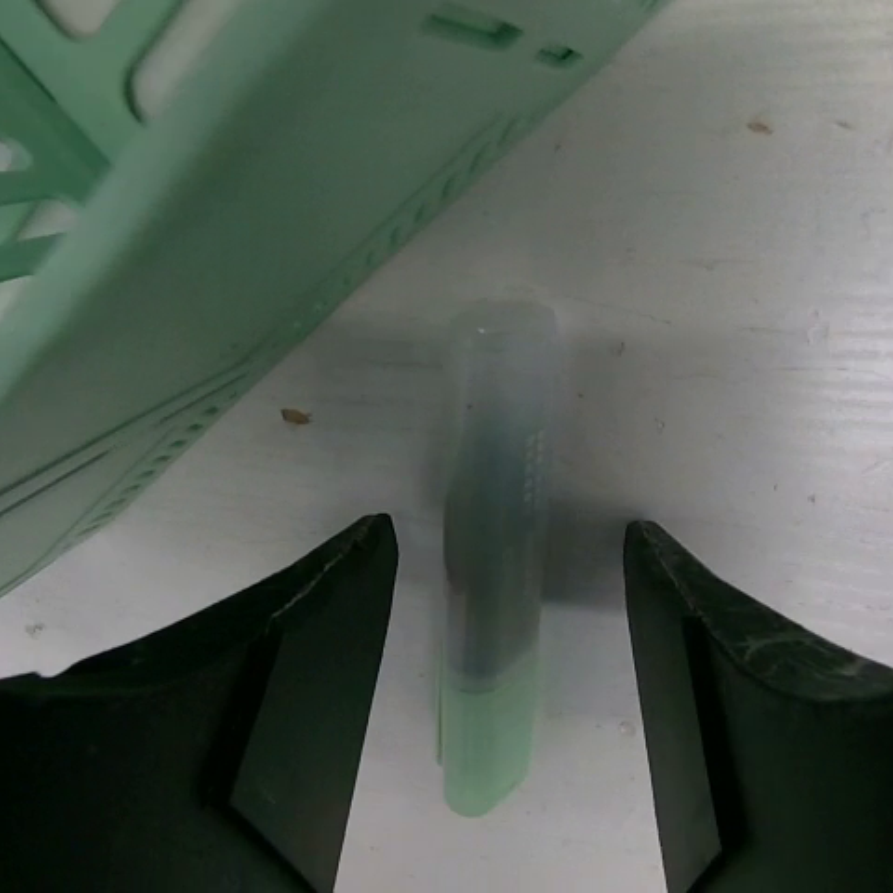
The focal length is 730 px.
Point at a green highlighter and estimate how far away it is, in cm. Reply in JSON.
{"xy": [501, 447], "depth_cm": 14.4}
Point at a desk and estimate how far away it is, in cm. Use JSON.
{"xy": [882, 373], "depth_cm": 12.7}
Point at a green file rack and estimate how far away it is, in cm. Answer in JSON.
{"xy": [157, 242], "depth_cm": 5.4}
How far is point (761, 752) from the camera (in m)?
0.063
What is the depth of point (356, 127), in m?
0.063
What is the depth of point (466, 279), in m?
0.136
